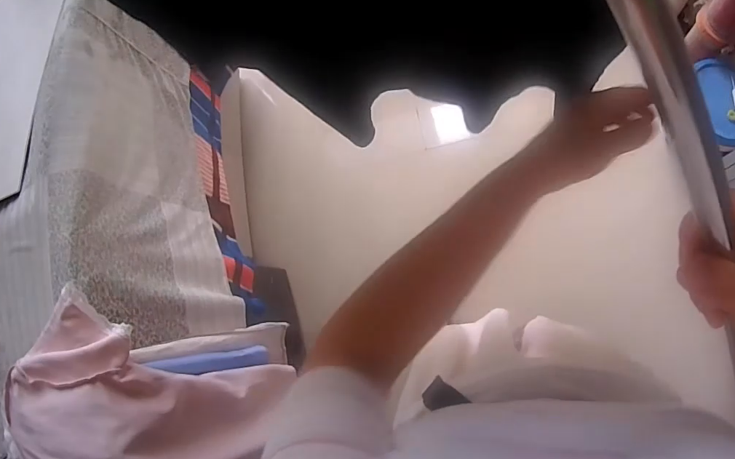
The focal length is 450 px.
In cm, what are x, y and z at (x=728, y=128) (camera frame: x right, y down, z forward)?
(86.9, -25.2, 81.8)

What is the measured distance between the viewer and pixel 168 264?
0.744m

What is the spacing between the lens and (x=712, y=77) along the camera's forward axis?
845mm

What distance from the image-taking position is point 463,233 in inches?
12.98

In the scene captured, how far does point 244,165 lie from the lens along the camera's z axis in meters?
1.352

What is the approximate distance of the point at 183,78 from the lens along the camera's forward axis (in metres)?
0.996

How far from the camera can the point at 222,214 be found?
3.450 ft

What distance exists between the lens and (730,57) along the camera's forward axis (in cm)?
82.5

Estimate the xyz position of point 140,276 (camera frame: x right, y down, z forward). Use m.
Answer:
(-0.377, 0.076, 0.665)

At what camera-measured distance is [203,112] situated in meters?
1.094

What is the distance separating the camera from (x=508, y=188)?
332 mm
